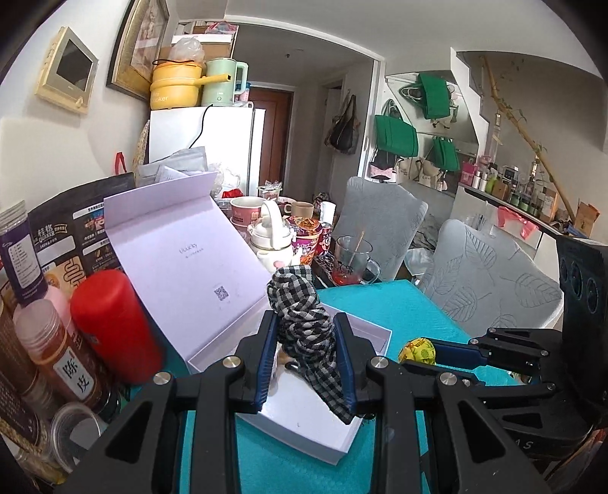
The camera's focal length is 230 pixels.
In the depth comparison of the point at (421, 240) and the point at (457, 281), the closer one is the point at (457, 281).
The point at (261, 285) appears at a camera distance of 39.5 centimetres.
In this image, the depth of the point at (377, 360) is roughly 7.7 centimetres.
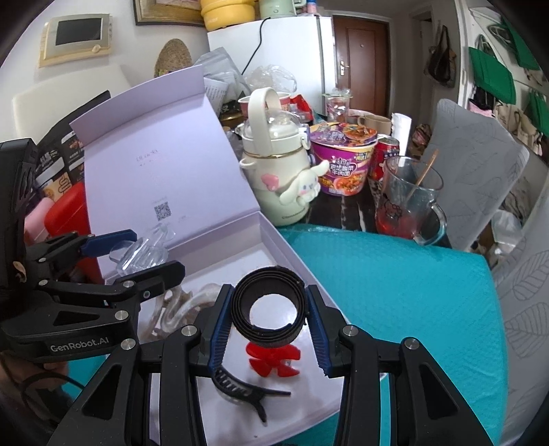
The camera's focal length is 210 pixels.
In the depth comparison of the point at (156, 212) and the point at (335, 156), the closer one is the point at (156, 212).
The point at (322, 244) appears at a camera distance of 27.1 centimetres.
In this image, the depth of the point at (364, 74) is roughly 247.4 centimetres.
